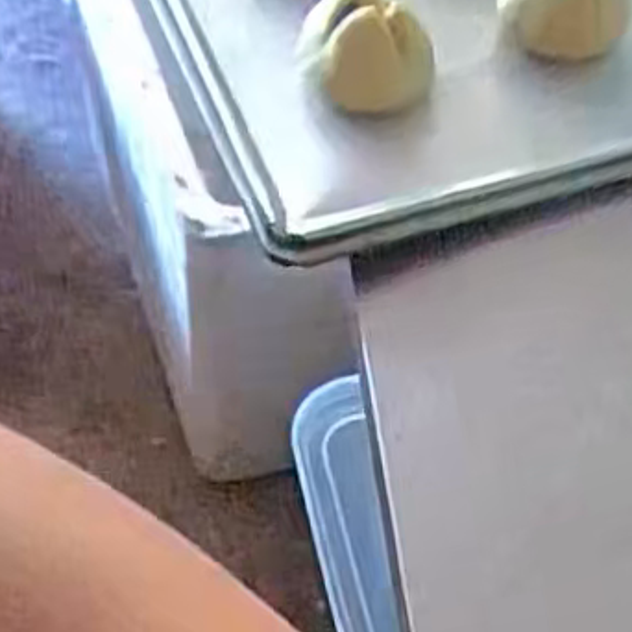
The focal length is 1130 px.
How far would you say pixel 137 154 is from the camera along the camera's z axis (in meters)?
1.19

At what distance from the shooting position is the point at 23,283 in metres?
1.42

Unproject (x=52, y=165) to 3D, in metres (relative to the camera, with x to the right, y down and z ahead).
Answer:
(-0.383, -0.216, 1.666)

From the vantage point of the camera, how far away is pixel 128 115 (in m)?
1.20

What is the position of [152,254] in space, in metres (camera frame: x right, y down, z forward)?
(-0.187, -0.069, 1.298)

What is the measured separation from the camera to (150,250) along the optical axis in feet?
4.25

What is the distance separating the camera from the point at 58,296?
4.594ft

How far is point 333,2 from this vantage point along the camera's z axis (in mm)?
393

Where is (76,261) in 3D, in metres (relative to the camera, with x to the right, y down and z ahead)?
(-0.292, -0.065, 1.390)

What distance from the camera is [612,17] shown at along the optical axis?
41.3 centimetres

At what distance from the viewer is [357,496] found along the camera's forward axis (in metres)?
0.68

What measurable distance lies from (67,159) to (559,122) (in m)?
1.27

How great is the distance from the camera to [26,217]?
4.461 ft

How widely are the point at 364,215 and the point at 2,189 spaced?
1.04m

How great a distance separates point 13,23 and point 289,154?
1.42 m
